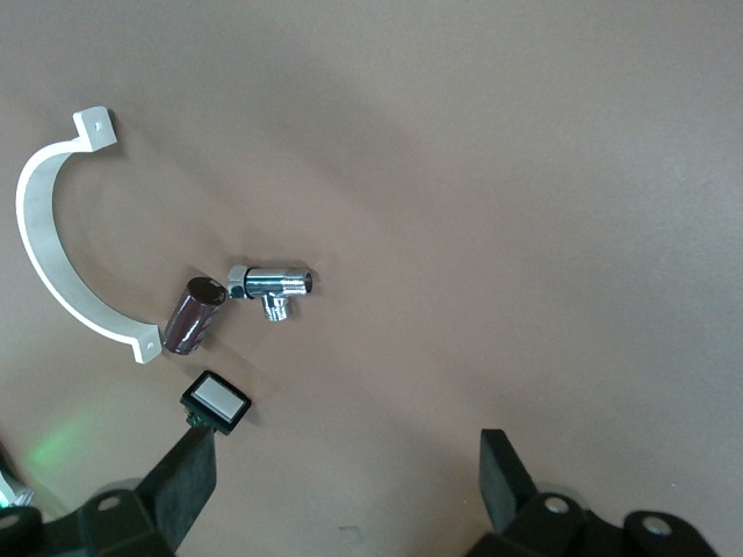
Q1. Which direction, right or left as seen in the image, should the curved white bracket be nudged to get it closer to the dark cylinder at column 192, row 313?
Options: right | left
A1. right

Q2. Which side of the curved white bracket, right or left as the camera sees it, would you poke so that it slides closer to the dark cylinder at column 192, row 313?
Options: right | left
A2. left

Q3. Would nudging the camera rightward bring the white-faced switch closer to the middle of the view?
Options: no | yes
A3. no

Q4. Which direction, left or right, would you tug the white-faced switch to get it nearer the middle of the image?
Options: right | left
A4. right

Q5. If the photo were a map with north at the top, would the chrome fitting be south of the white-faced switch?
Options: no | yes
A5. no

